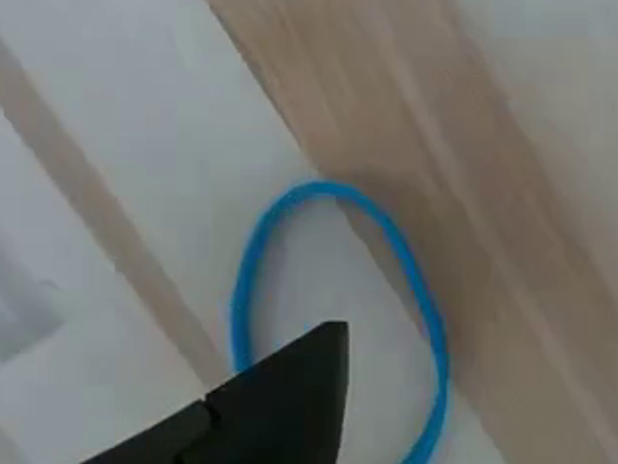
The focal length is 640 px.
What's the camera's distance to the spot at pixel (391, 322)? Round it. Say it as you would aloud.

Five inches

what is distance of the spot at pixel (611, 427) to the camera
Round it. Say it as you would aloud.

Five inches

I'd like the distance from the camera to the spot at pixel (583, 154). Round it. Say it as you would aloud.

Four inches

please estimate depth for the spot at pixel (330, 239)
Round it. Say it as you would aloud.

Five inches

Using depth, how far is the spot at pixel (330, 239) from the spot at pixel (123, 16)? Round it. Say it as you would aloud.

Two inches

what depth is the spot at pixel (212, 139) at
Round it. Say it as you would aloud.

Five inches

